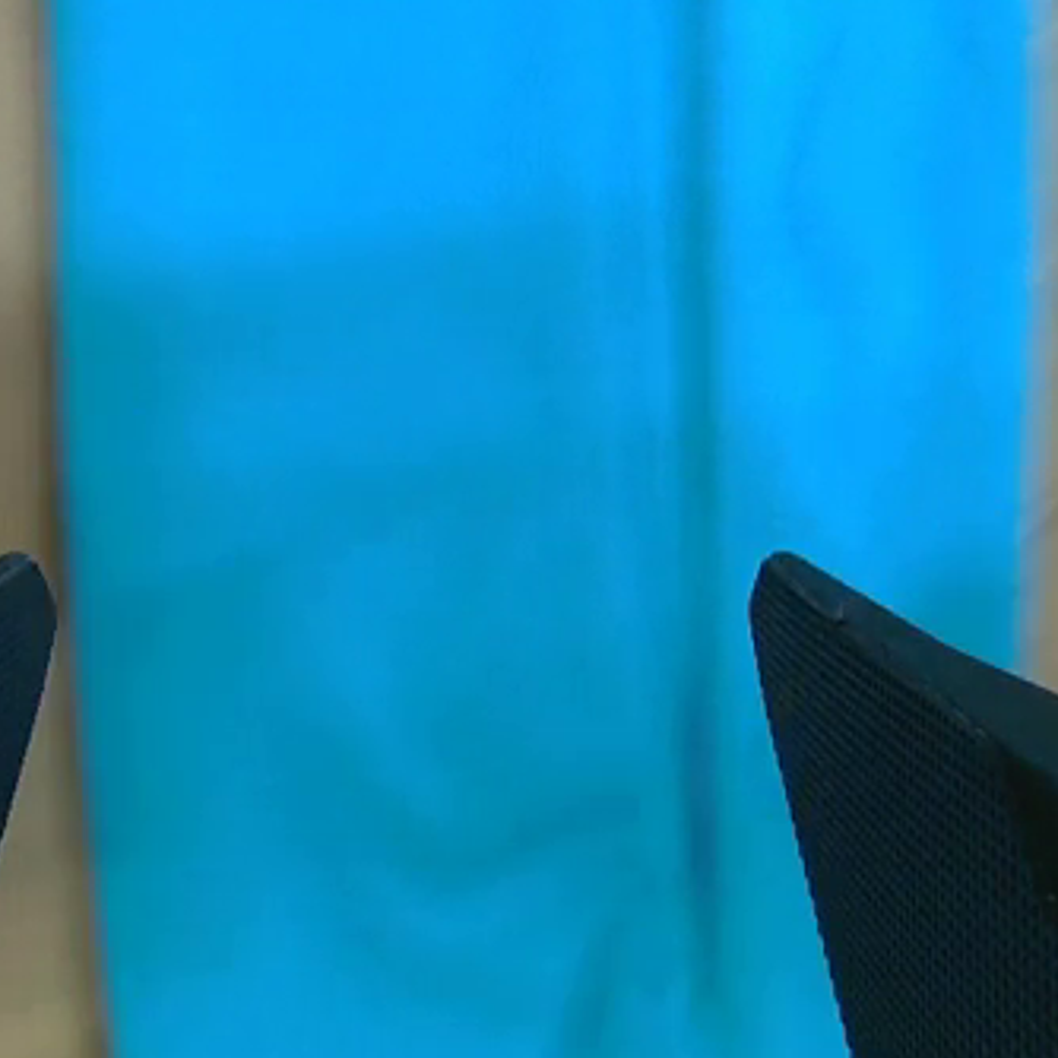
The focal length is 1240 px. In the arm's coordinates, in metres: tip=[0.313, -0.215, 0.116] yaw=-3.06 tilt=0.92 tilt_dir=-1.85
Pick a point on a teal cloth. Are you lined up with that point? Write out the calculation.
Teal cloth: pixel (536, 229)
Going straight down, the gripper lands at: (210, 519)
Offset right in the image: about 0.067 m
Offset up in the image: about 0.057 m
Image right, in the arm's axes = (cos(yaw), sin(yaw)) = (cos(-3.06), sin(-3.06)) = (-0.997, -0.082)
Image up, in the arm's axes = (-sin(yaw), cos(yaw)) = (0.082, -0.997)
Move = offset right * image right + offset up * image up = 0.067 * (-0.997, -0.082) + 0.057 * (0.082, -0.997) = (-0.062, -0.062) m
Goal = tip + move = (0.313, -0.215) + (-0.062, -0.062) = (0.251, -0.277) m
Distance to move = sqrt((-0.062)^2 + (-0.062)^2) = 0.088 m
Lined up (within 0.02 m)? 0.088 >= 0.02, so no
